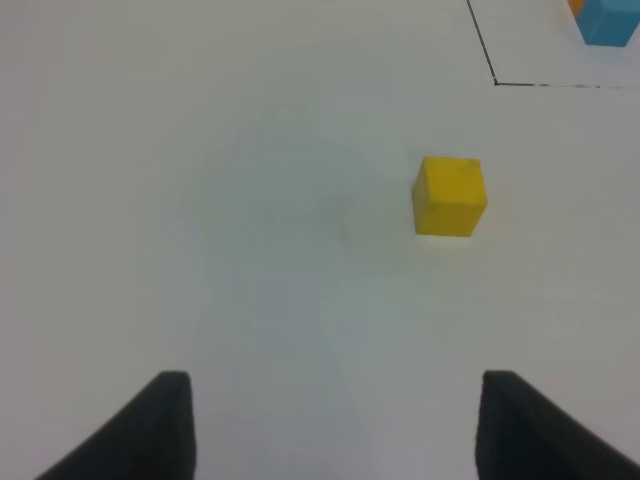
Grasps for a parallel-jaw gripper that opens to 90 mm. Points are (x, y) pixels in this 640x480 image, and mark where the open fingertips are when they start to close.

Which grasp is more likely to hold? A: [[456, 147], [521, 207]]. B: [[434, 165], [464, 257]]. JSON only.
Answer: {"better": "B", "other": "misses"}

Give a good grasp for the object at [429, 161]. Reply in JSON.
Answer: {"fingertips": [[413, 175], [483, 236]]}

